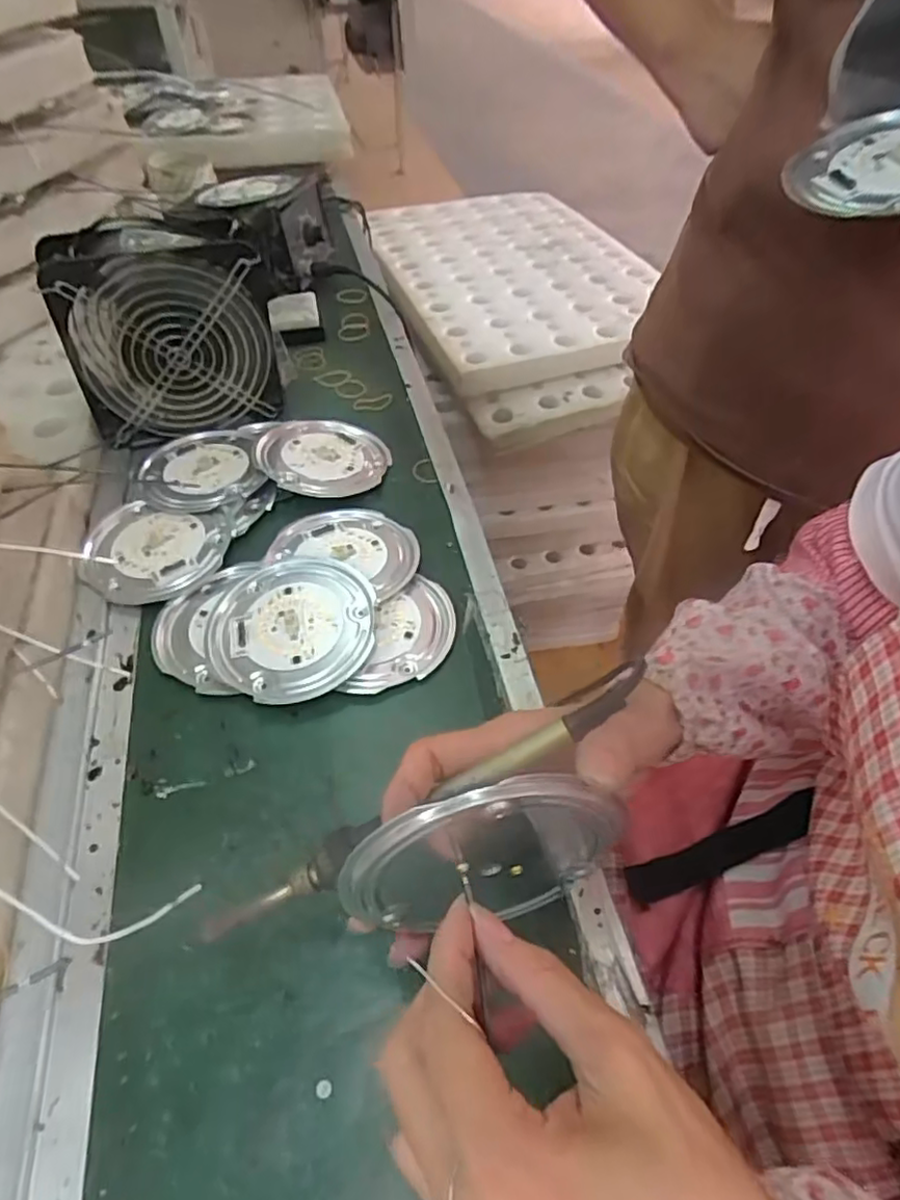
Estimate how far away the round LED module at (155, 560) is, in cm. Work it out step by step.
Endpoints: (82, 552), (226, 551)
True size ~ 10.2 cm
Apparent size = sqrt((226 - 82)**2 + (552 - 551)**2) = 144 px
Focal length ~ 650 px
Depth = focal length * true size / apparent size = 650 * 10.2 / 144 = 46.0 cm
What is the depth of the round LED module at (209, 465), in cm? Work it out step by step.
Endpoints: (137, 492), (267, 476)
True size ~ 10.3 cm
Apparent size = sqrt((267 - 137)**2 + (492 - 476)**2) = 131 px
Depth = focal length * true size / apparent size = 650 * 10.3 / 131 = 51.1 cm
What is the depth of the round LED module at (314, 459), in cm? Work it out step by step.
Endpoints: (254, 457), (392, 458)
True size ~ 11.1 cm
Apparent size = sqrt((392 - 254)**2 + (458 - 457)**2) = 138 px
Depth = focal length * true size / apparent size = 650 * 11.1 / 138 = 52.3 cm
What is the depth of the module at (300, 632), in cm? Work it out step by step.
Endpoints: (205, 632), (375, 632)
True size ~ 10.7 cm
Apparent size = 375 - 205 = 170 px
Depth = focal length * true size / apparent size = 650 * 10.7 / 170 = 40.9 cm
